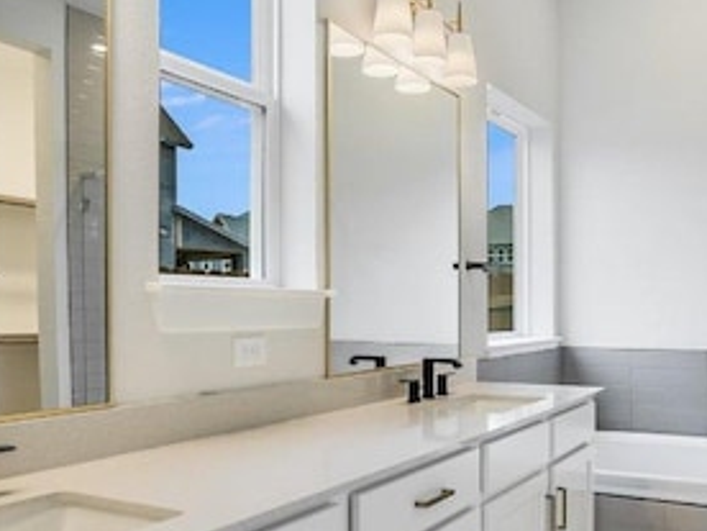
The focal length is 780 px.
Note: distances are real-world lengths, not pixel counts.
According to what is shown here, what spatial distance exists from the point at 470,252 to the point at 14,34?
1980mm

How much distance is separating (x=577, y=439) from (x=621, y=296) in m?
1.65

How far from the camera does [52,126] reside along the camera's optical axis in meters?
1.57

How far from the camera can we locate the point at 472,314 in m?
3.09

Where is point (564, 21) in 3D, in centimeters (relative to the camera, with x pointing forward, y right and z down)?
(418, 116, -132)

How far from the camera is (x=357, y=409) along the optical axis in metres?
2.27

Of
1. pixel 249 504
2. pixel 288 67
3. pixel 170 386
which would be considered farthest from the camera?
pixel 288 67

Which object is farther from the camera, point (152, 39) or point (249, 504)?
point (152, 39)

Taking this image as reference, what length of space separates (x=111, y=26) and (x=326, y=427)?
40.1 inches

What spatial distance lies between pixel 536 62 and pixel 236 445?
285 centimetres

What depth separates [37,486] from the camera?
1329 mm

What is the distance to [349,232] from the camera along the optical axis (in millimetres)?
2382

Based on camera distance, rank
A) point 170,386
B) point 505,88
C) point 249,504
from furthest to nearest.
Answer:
1. point 505,88
2. point 170,386
3. point 249,504

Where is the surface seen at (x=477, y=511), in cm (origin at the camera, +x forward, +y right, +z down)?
(178, 30, 58)

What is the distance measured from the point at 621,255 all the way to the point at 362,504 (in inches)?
118

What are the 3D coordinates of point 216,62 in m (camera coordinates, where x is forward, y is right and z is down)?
(2.15, -0.35, -0.54)

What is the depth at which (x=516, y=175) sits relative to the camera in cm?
406

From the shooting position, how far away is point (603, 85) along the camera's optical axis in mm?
4053

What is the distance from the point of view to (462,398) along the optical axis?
254 cm

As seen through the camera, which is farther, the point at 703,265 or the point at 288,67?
the point at 703,265

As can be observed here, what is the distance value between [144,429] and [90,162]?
556mm

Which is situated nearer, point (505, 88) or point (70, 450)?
point (70, 450)

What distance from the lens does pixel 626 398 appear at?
388 centimetres
